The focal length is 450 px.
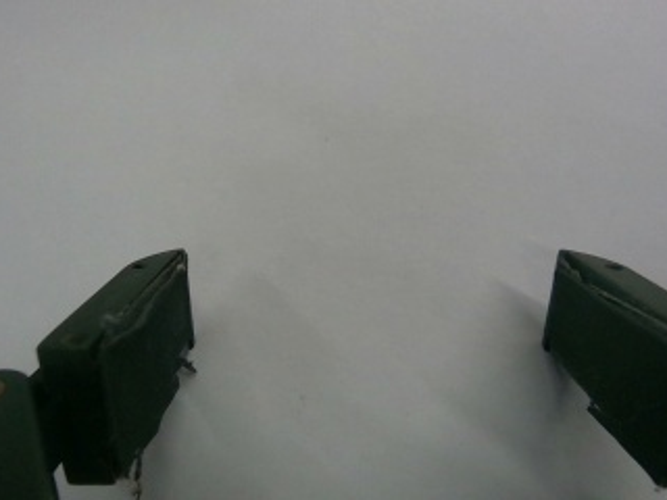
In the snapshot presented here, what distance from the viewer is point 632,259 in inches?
4.49

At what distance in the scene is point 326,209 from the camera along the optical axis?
0.119 metres

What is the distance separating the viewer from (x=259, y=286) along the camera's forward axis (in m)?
0.109

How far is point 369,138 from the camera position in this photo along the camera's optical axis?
0.131 meters

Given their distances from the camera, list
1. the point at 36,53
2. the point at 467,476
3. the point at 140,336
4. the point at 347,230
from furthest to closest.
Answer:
the point at 36,53 → the point at 347,230 → the point at 467,476 → the point at 140,336

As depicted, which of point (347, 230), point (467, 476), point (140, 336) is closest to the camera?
point (140, 336)

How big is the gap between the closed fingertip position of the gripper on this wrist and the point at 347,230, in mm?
15

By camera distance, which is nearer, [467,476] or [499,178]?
[467,476]

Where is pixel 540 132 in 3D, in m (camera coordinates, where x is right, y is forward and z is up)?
(0.061, 0.133, 0.035)

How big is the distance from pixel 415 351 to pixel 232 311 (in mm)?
43

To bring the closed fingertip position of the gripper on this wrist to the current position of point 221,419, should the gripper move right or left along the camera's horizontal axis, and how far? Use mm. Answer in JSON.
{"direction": "left", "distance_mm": 31}

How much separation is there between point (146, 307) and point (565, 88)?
5.47 inches

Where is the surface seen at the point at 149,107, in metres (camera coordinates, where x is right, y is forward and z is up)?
(-0.056, 0.136, 0.043)

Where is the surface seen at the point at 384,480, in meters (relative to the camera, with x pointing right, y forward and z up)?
(0.010, 0.090, -0.046)

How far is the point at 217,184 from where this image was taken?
4.84 inches

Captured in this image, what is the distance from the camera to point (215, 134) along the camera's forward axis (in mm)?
131

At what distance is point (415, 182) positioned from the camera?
0.124m

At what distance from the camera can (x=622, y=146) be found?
0.432 feet

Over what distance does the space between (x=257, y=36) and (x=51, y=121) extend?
70 mm

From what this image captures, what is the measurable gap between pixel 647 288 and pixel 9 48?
7.49 inches

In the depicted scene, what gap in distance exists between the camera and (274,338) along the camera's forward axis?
4.06 inches

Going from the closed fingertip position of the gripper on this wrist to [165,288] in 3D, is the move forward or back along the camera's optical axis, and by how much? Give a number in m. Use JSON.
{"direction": "back", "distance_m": 0.036}

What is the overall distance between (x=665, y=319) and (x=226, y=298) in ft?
0.277

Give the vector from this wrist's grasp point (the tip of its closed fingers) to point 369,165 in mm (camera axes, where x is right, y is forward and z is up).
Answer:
(2, 14, 32)

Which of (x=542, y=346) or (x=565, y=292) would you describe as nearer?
(x=565, y=292)

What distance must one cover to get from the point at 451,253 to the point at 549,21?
10.3 centimetres
